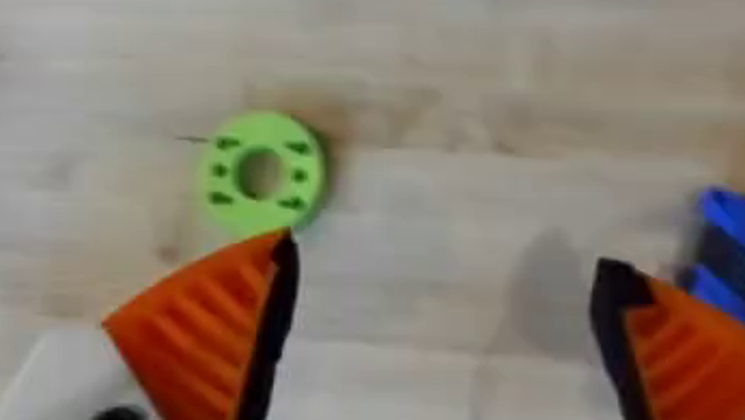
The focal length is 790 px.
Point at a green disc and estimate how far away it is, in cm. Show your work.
Location: (263, 134)
Endpoints: (199, 174), (326, 174)
Size in the image = 326 - 199 = 127 px
Physical size ≈ 9.0 cm
Distance = focal length * physical size / size in the image = 790 * 9.0 / 127 = 56.0 cm
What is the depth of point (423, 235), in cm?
53.8
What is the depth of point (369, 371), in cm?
53.6
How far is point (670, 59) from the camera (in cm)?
52.3
